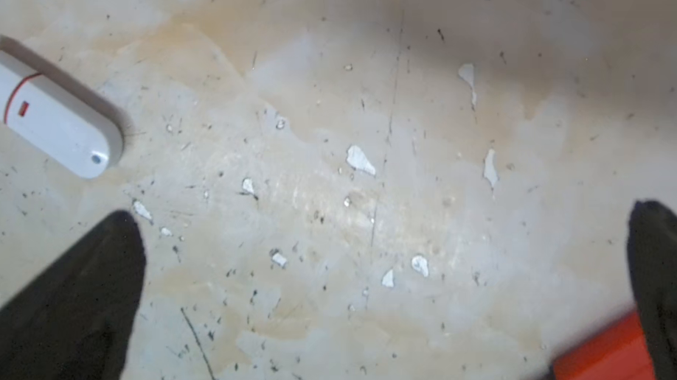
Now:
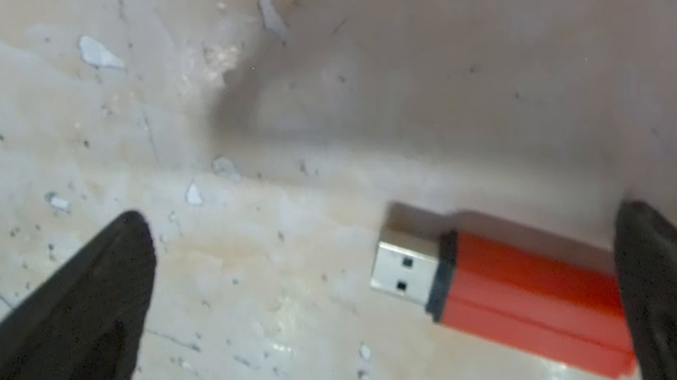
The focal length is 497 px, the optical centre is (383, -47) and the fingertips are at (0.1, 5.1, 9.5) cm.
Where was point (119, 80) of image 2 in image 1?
[367, 182]
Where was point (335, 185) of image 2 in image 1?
[496, 297]
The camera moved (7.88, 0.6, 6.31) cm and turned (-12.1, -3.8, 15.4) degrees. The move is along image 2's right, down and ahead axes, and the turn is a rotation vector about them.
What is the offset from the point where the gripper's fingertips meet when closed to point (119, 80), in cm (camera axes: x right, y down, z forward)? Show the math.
Same point in image 1: (367, 182)
Lens distortion: small
Corrected for the turn = (367, 182) rotated by (12.1, 3.8, -15.4) degrees = (444, 58)
Parallax in x = 444 - 119 = 325 px
Pixels from centre = 444 - 383 = 61 px
Depth = (focal length × move right - pixels from centre × move ahead) / parallax = (497 × 7.88 - 61 × 6.31) / 325 = (3916.36 - 384.91) / 325 = 3531.45 / 325 = 10.9 cm
Right of the camera ≈ -5.8 cm
Down from the camera ≈ 2.6 cm
From the fingertips = (right, down, depth) - fingertips = (-5.8, 2.6, 10.9) - (0.1, 5.1, 9.5) = (-5.9, -2.5, 1.4) cm
Between the fingers? no
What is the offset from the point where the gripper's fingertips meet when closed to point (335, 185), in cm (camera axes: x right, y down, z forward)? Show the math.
Same point in image 1: (496, 297)
Lens distortion: small
Corrected for the turn = (496, 297) rotated by (12.1, 3.8, -15.4) degrees = (585, 125)
Parallax in x = 585 - 335 = 250 px
Pixels from centre = 585 - 383 = 202 px
Depth = (focal length × move right - pixels from centre × move ahead) / parallax = (497 × 7.88 - 202 × 6.31) / 250 = (3916.36 - 1274.62) / 250 = 2641.74 / 250 = 10.6 cm
Right of the camera ≈ -1.0 cm
Down from the camera ≈ 4.6 cm
From the fingertips = (right, down, depth) - fingertips = (-1.0, 4.6, 10.6) - (0.1, 5.1, 9.5) = (-1.1, -0.5, 1.1) cm
Between the fingers? maybe
